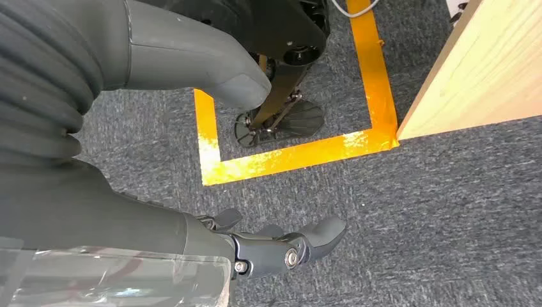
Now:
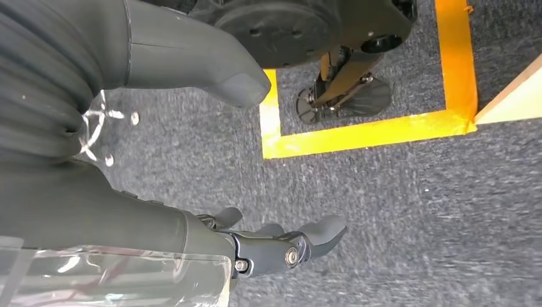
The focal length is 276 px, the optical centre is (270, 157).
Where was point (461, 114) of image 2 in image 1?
[385, 132]
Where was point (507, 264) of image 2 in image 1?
[439, 268]
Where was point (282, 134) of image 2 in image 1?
[221, 160]
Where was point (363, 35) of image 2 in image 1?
[284, 44]
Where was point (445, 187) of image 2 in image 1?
[378, 200]
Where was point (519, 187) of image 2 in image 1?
[439, 195]
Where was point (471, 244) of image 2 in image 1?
[407, 252]
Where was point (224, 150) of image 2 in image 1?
[160, 180]
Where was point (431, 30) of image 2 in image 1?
[353, 59]
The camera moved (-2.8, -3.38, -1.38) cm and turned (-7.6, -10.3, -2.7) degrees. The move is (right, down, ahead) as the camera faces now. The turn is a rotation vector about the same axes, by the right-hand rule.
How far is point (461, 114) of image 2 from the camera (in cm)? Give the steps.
Same point in image 1: (385, 132)
Lens distortion: small
Without the rotation = (385, 132) rotated by (7.6, 10.3, 2.7) degrees = (454, 97)
Disparity in y = 97 - 114 = -17 px
Pixels from centre = 97 - 157 = -60 px
Depth = (focal length · move down - pixels from centre · move ahead) / disparity = (276 · (-3.38) - (-60) · (-1.38)) / (-17) = (-932.88 - 82.8) / (-17) = -1015.68 / (-17) = 59.7 cm
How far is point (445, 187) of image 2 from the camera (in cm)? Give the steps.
Same point in image 1: (378, 200)
Lens distortion: small
Without the rotation = (378, 200) rotated by (7.6, 10.3, 2.7) degrees = (437, 172)
Disparity in y = 172 - 187 = -15 px
Pixels from centre = 172 - 157 = 15 px
Depth = (focal length · move down - pixels from centre · move ahead) / disparity = (276 · (-3.38) - 15 · (-1.38)) / (-15) = (-932.88 - (-20.7)) / (-15) = -912.18 / (-15) = 60.8 cm
